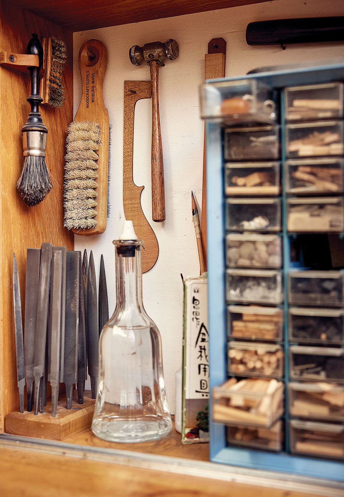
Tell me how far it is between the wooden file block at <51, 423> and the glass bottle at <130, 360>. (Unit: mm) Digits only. 115
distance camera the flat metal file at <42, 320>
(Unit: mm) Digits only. 900
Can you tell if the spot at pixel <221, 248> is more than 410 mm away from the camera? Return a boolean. true
